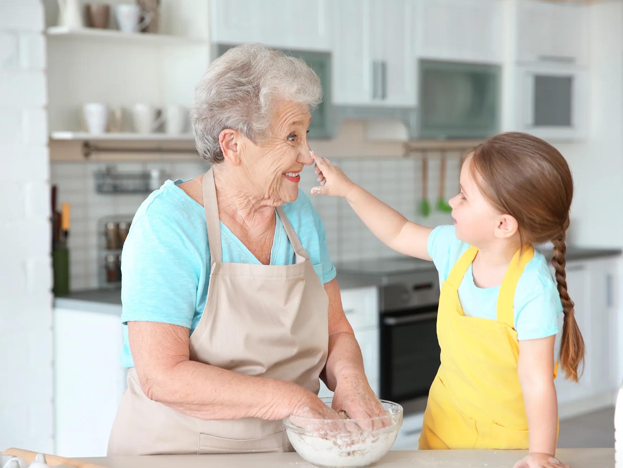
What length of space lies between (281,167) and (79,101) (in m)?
1.89

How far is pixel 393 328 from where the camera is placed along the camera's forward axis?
11.6 feet

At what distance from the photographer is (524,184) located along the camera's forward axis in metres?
1.48

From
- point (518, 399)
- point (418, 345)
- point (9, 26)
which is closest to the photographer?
point (518, 399)

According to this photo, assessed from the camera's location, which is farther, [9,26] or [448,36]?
[448,36]

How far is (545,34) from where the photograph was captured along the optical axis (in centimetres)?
466

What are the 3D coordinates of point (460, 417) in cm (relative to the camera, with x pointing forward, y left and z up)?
(164, -30, -37)

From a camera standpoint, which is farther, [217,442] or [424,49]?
[424,49]

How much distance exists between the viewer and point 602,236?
4.84 m

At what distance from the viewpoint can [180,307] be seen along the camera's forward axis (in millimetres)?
1474

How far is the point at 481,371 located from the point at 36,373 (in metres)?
1.91

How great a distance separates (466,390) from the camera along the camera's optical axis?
163 cm

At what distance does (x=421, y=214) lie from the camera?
4557 mm

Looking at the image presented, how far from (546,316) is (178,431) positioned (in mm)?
704

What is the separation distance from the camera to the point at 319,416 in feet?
4.61

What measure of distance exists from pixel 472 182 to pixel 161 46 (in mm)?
2275

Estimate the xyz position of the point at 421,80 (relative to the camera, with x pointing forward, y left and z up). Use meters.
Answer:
(4.07, -0.55, 0.76)

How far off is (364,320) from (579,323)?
157cm

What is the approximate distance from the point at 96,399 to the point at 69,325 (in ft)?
0.92

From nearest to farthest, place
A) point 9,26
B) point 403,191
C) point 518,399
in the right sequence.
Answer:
point 518,399 → point 9,26 → point 403,191

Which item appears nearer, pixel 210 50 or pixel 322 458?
pixel 322 458

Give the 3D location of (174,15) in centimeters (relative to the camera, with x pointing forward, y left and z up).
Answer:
(344, 57, 92)

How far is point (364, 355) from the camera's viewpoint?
3.48 meters
